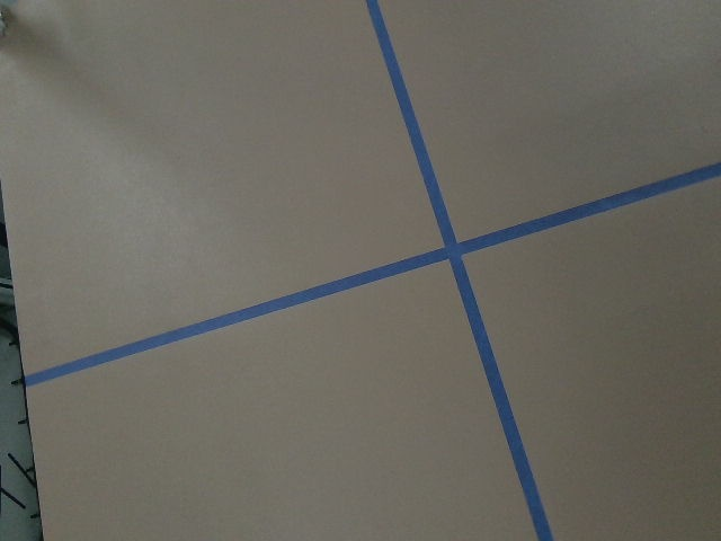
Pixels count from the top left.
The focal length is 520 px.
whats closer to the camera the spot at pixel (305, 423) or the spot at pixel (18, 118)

the spot at pixel (305, 423)

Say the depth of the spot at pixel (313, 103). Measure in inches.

18in

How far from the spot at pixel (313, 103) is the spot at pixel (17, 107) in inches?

13in

